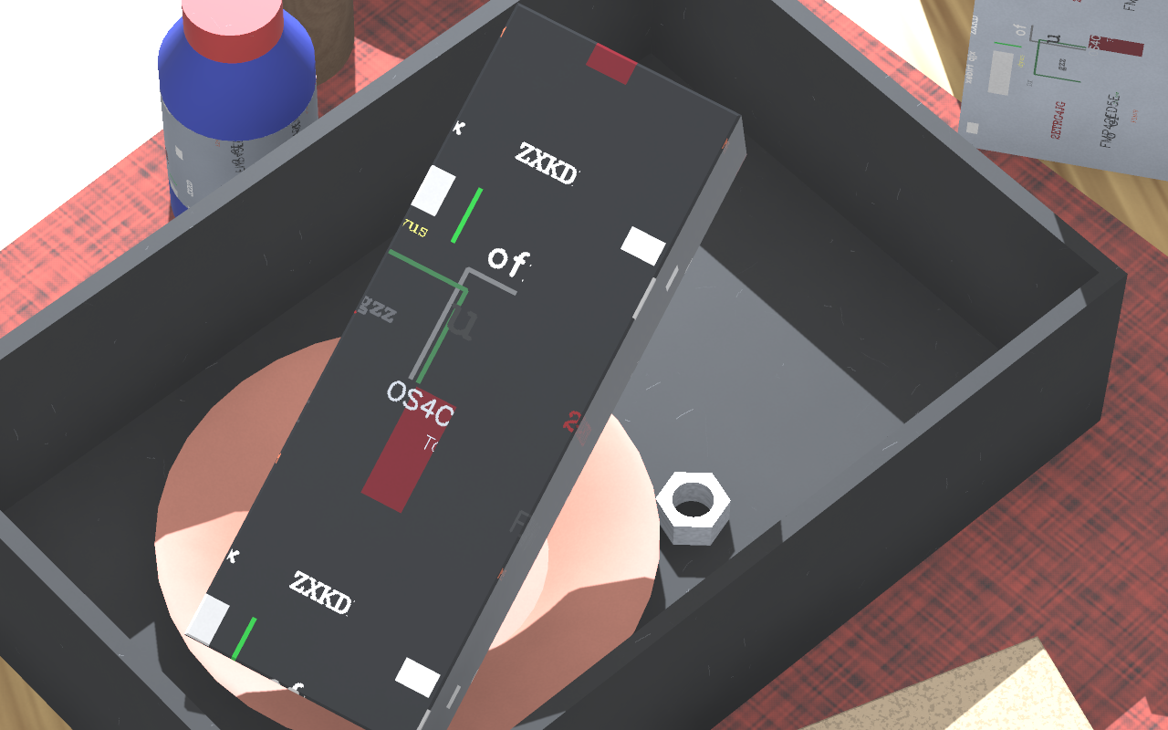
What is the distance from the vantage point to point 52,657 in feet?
4.32

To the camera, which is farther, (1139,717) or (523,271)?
(1139,717)

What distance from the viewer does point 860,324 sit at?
4.676 ft

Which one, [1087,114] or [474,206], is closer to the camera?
[474,206]

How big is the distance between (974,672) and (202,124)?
11.16 inches

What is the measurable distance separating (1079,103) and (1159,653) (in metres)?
0.18

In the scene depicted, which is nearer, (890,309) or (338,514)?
(338,514)

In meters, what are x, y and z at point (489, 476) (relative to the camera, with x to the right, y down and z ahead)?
(-0.026, 0.030, 1.258)

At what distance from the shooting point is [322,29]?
1.46m

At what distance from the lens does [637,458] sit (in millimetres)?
1377

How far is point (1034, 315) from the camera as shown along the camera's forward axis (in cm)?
139.2

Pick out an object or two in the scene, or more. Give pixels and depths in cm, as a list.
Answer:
- box [473,380]: 126.1 cm
- bottle [231,91]: 138.2 cm

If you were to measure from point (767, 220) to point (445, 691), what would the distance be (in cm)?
24.6

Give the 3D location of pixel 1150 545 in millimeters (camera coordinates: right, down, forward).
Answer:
(169, 54, 1384)

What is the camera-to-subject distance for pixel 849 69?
54.86 inches

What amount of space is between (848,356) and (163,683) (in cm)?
26.5

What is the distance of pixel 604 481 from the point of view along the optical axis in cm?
137.5

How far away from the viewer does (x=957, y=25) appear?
150.0cm
